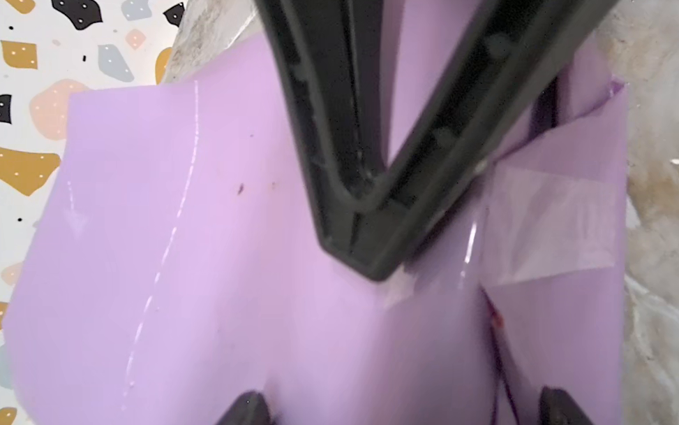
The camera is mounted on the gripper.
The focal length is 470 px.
[request] Out of the surface at (7, 89) and the surface at (143, 268), which is closer in?
[A] the surface at (7, 89)
[B] the surface at (143, 268)
[reply] [B] the surface at (143, 268)
[request] Please report the distance between the lens and the surface at (358, 155).
[A] 3.1 inches
[B] 5.0 inches
[reply] [A] 3.1 inches
[request] what is distance between the surface at (313, 360) and the surface at (425, 184)
[A] 3.1 inches
[B] 2.2 inches
[C] 1.5 inches
[reply] [C] 1.5 inches
[request] What's farther from the viewpoint: the surface at (668, 14) or the surface at (425, 184)?
[A] the surface at (668, 14)
[B] the surface at (425, 184)
[reply] [A] the surface at (668, 14)
[request] Camera-to-surface at (324, 40) range?
[A] 4.1 inches
[B] 2.8 inches
[C] 1.3 inches
[D] 1.9 inches
[reply] [B] 2.8 inches
[request] How far does the camera sit from the surface at (313, 360)?
[A] 3.5 inches
[B] 2.4 inches
[reply] [A] 3.5 inches
[request] How far from the surface at (7, 89) is the surface at (324, 40)?
[A] 19.8 inches
[B] 31.8 inches
[C] 82.1 inches
[D] 51.1 inches
[reply] [A] 19.8 inches
[request] distance between the surface at (668, 14) and the surface at (143, 268)?
[A] 14.1 inches
[B] 7.0 inches
[reply] [B] 7.0 inches
